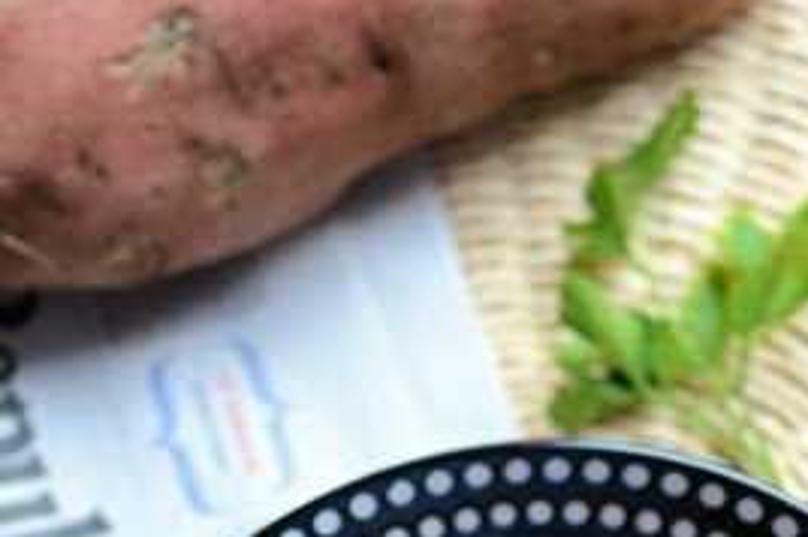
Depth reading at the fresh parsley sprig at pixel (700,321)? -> 78.1 cm
